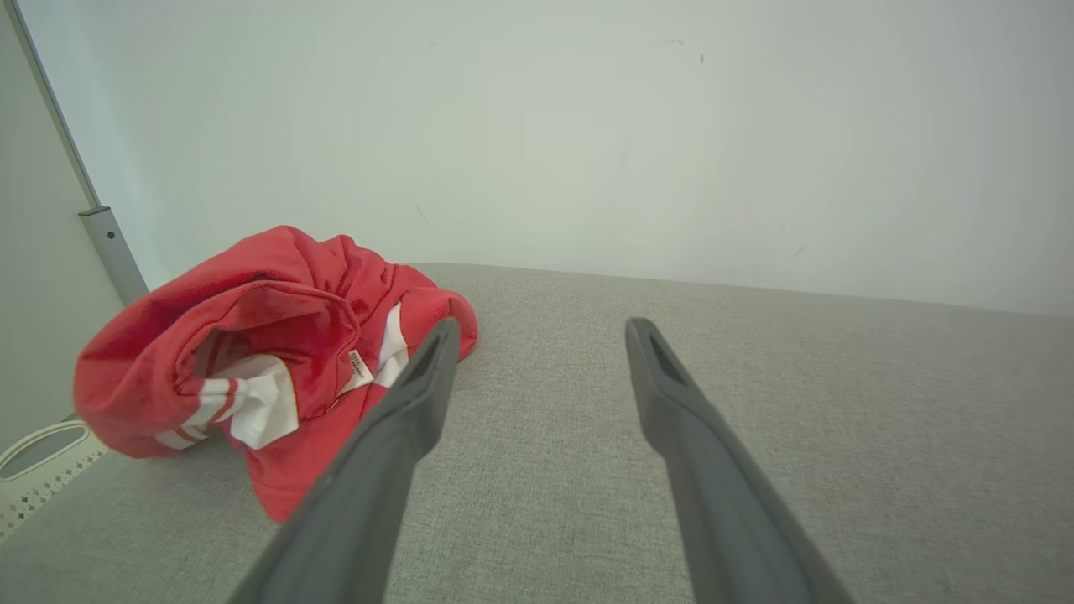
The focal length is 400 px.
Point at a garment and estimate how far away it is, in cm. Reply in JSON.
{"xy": [261, 352], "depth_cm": 21.7}
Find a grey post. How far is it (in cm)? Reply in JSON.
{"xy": [112, 251], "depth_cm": 65.3}
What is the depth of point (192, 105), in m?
0.638
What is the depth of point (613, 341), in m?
0.343
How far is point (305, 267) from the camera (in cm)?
23.2
